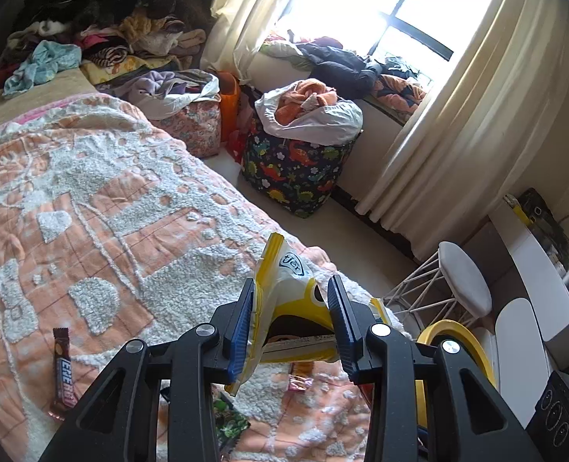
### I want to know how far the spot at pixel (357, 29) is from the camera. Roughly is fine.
141 cm.

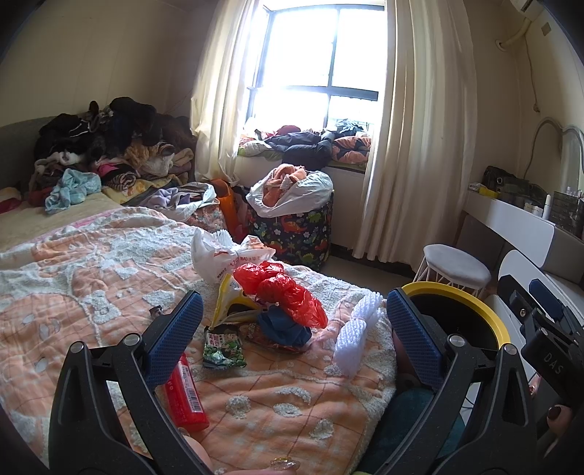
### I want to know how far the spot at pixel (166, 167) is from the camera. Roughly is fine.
143 cm.

